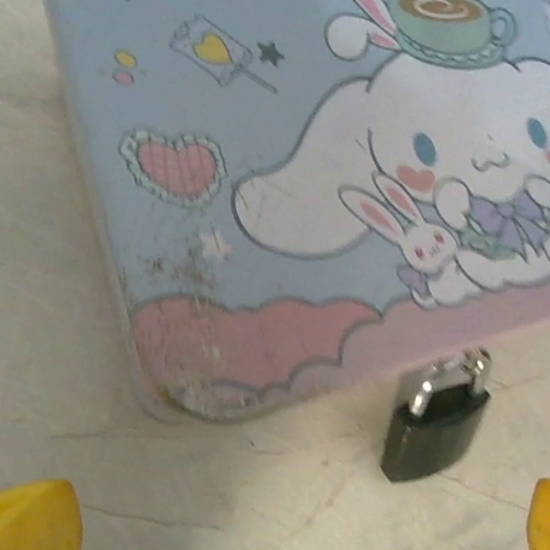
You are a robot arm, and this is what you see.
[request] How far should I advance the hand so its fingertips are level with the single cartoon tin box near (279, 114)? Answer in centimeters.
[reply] ~5 centimeters
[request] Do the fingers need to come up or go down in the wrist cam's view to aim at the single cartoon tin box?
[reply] Up
